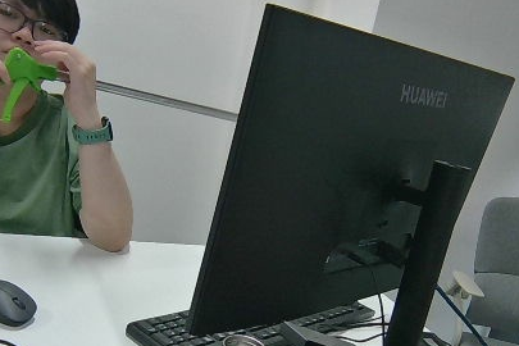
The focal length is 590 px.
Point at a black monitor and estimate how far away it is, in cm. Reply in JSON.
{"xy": [362, 136], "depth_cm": 62.2}
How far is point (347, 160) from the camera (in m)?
0.624
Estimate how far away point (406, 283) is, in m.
0.690
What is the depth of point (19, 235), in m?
1.111
